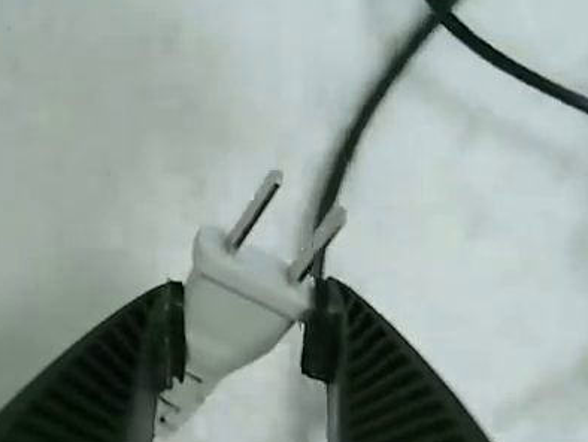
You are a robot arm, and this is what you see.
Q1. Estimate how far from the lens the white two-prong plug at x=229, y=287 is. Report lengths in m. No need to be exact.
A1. 0.12 m

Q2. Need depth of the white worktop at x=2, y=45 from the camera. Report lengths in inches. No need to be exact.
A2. 7 in

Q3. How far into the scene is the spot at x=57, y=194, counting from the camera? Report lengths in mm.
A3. 178 mm

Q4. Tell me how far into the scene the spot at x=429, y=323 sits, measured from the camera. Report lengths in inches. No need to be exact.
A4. 7 in

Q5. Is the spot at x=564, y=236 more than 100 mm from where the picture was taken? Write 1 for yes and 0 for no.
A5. 1

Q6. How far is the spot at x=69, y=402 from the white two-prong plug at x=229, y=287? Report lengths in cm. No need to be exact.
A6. 4 cm

